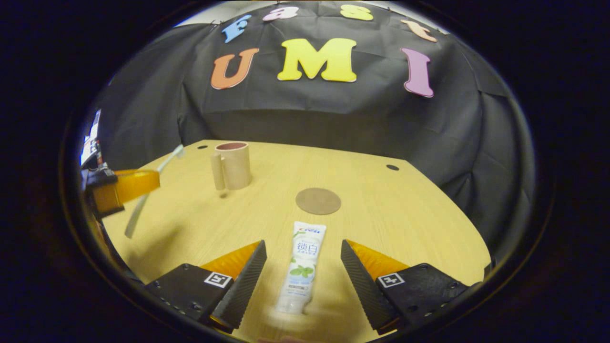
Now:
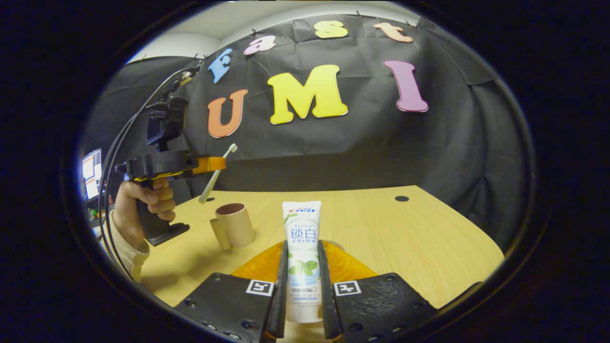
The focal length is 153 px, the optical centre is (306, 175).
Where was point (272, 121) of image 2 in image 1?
[279, 77]
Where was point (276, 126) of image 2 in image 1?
[282, 82]
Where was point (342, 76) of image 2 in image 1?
[357, 50]
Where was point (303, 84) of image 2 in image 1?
[317, 49]
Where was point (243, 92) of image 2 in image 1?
[254, 51]
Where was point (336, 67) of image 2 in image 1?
[353, 42]
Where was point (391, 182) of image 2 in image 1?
[383, 151]
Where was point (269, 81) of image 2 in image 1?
[284, 43]
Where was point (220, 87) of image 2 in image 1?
[231, 46]
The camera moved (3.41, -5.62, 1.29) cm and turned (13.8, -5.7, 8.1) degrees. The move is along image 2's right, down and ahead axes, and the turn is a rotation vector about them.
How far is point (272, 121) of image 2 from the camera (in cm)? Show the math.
Match in image 1: (279, 77)
Lens distortion: too large to triangulate
Estimated depth ≈ 65.0 cm
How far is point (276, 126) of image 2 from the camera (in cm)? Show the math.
Match in image 1: (282, 82)
Lens distortion: too large to triangulate
Estimated depth ≈ 64.4 cm
